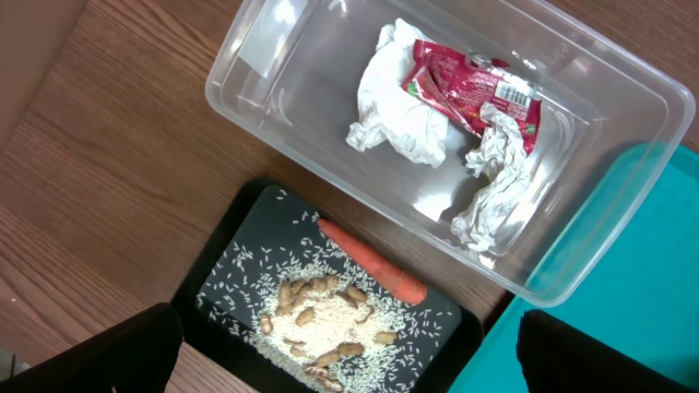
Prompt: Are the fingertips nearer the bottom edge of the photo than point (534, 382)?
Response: No.

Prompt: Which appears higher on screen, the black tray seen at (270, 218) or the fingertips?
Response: The black tray seen at (270, 218).

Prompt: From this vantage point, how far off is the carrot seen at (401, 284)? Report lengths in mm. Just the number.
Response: 344

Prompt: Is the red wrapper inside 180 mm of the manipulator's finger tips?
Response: No.

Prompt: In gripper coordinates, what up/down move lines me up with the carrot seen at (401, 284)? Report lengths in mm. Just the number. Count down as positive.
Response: +155

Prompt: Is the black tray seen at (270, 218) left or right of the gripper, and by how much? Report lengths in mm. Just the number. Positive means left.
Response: +84

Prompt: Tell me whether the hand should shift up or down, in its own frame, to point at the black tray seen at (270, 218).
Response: down

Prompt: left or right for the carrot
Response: right

